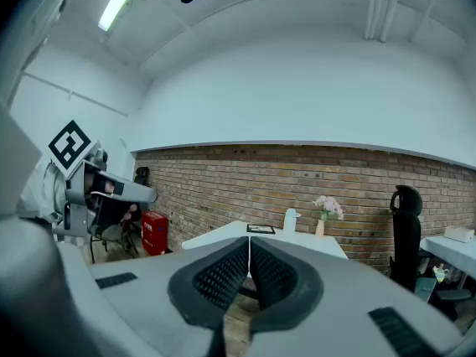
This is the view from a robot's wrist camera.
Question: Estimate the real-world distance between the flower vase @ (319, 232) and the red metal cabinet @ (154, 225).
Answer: I'd say 1.663 metres.

